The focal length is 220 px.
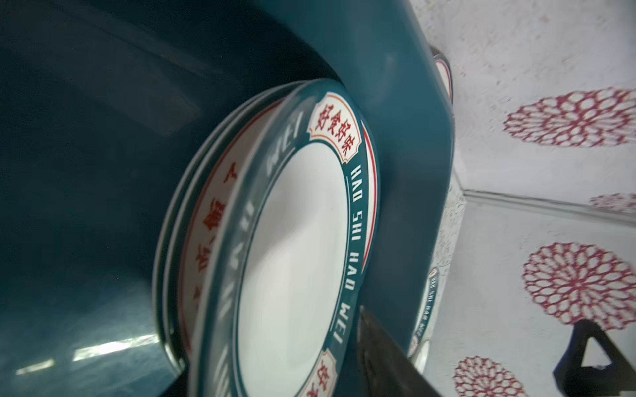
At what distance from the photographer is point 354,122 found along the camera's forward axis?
0.139 meters

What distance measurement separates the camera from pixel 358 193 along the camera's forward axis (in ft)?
0.570

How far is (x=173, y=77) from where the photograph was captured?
0.090 m

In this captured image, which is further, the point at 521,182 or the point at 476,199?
the point at 476,199

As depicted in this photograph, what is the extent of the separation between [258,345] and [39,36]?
131mm

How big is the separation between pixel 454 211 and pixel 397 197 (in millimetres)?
534

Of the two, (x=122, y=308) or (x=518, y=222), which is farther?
(x=518, y=222)

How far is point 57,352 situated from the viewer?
8.2 centimetres

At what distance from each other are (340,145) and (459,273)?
33.87 inches

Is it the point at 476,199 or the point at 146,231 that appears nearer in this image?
the point at 146,231

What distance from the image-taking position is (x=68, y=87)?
0.233ft

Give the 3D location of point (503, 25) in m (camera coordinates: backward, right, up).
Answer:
(-0.228, 0.211, 0.164)

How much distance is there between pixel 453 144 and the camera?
0.555ft

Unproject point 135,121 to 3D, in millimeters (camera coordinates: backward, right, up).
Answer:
(-84, -62, 27)

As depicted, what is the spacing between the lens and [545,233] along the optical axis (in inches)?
25.68

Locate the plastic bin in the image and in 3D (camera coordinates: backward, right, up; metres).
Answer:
[396,103], at (-0.148, 0.065, 0.059)

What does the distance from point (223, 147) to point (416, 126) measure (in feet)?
0.472

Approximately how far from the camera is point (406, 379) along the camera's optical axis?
6.0 centimetres

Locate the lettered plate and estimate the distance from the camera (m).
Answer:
[295,241], 0.127 m
